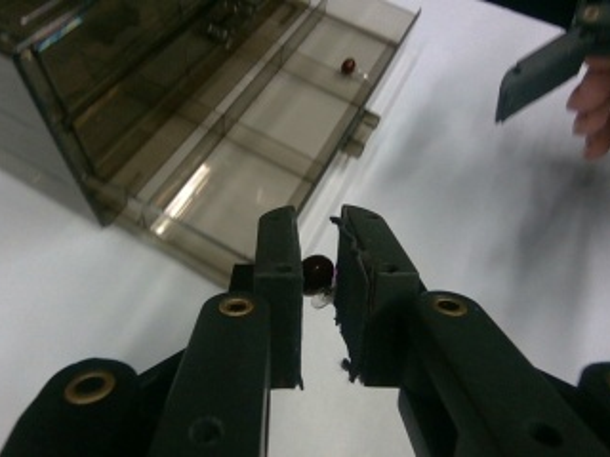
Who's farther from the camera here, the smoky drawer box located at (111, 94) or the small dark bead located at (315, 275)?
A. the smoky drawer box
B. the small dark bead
A
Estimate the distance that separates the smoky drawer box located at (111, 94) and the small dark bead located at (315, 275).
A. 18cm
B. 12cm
B
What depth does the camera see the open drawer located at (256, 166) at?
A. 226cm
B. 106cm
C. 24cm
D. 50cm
C
